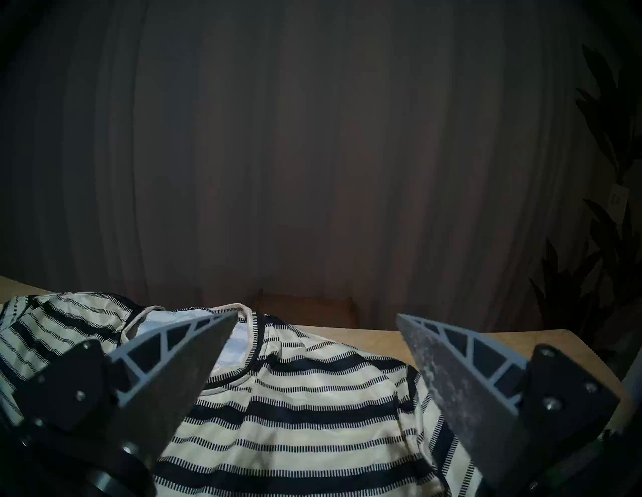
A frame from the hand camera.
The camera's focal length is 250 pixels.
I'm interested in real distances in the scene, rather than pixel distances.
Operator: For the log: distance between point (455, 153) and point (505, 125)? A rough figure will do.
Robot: 22cm.
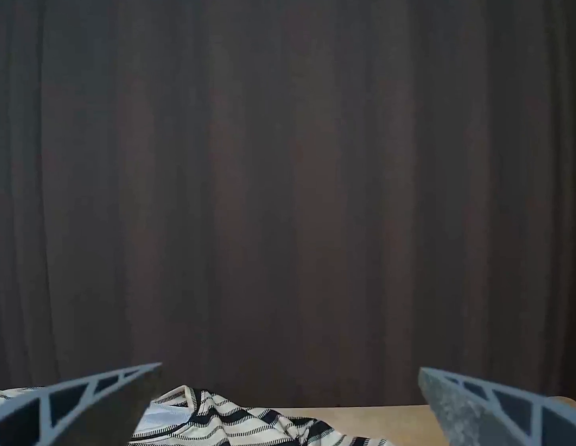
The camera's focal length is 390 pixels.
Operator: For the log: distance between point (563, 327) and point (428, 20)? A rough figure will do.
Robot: 93cm.
